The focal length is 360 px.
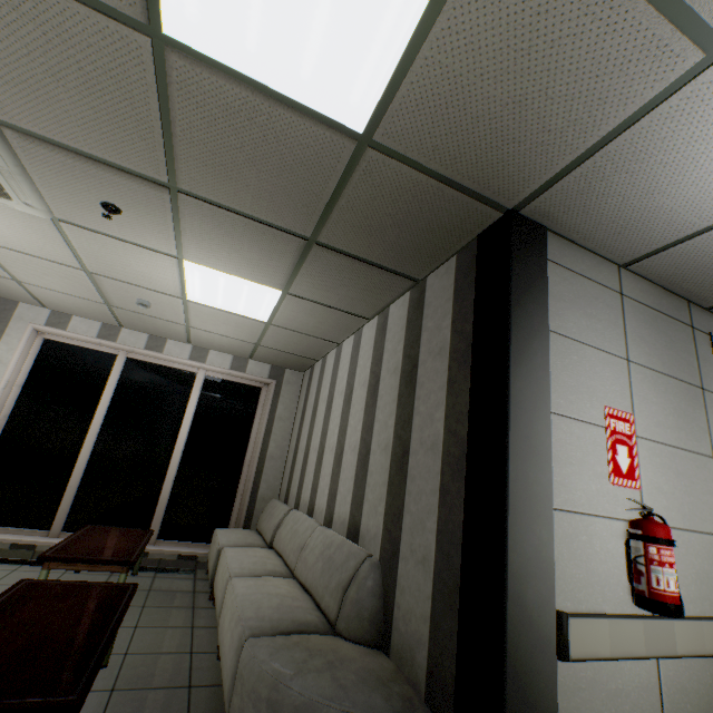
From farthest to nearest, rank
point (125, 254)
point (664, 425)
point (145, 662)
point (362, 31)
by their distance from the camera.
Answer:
point (125, 254) → point (145, 662) → point (664, 425) → point (362, 31)

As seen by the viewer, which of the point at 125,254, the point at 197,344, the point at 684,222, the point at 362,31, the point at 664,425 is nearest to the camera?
the point at 362,31

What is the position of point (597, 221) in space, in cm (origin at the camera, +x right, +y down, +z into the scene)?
(146, -82, 216)

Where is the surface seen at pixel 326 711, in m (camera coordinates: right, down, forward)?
(-0.14, 1.71, 1.72)

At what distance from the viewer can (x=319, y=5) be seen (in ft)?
4.47

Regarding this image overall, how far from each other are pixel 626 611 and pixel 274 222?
3.12 metres

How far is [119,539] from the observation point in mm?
4148

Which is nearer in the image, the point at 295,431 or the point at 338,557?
the point at 338,557

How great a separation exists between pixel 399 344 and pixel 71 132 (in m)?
2.63

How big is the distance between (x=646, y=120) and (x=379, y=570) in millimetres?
2932

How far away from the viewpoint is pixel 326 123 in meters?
1.83

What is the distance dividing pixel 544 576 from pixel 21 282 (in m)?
6.15

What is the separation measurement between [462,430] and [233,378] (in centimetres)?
503

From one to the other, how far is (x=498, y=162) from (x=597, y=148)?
17.8 inches

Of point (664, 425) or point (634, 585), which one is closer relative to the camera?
point (634, 585)

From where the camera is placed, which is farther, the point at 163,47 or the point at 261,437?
the point at 261,437

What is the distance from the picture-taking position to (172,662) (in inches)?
113

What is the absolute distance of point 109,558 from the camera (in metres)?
3.45

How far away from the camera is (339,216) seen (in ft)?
8.08

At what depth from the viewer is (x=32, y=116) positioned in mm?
2051

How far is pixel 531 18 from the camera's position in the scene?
130cm

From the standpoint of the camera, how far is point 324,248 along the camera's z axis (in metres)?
2.85

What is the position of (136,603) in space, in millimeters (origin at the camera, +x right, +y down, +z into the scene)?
(-2366, 2654, 3834)
